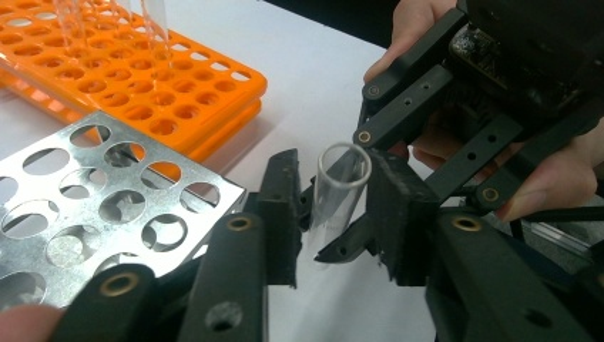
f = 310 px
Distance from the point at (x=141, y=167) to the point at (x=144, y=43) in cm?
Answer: 17.8 cm.
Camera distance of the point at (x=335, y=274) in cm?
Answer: 21.3 cm.
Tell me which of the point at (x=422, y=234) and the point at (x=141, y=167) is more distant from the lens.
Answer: The point at (x=141, y=167).
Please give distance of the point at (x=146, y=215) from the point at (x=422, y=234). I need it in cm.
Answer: 11.5 cm.
